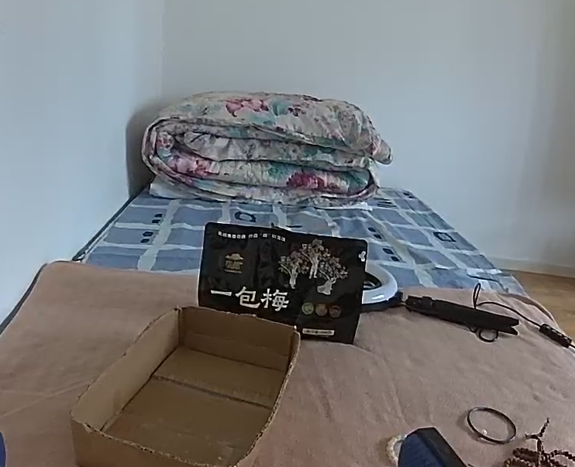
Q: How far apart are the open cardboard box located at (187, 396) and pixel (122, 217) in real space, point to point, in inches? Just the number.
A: 31.7
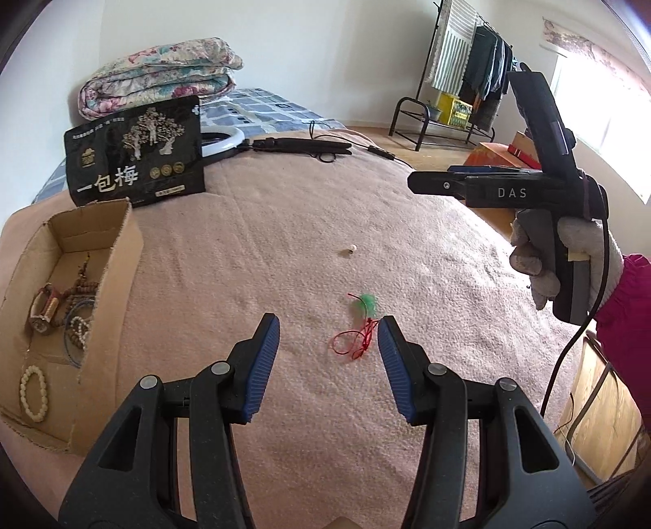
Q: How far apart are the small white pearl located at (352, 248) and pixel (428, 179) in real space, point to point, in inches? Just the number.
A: 5.5
